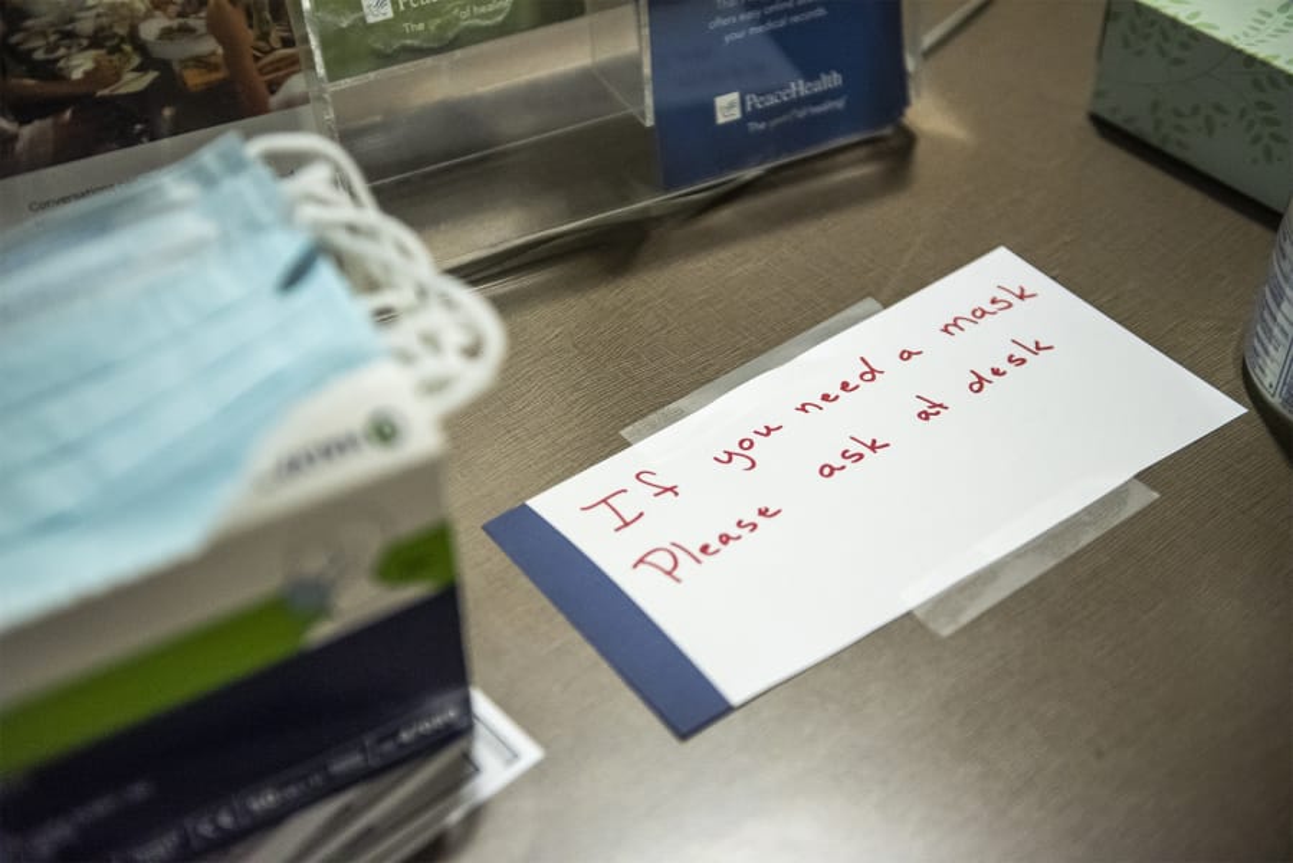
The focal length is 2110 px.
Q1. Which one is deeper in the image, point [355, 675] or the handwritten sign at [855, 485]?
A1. The handwritten sign at [855, 485]

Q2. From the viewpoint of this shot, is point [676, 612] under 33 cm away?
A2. No

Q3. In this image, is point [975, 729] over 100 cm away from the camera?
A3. No

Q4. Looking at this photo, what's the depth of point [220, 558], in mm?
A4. ~396 mm

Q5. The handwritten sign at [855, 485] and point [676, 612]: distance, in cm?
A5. ~6.0 cm

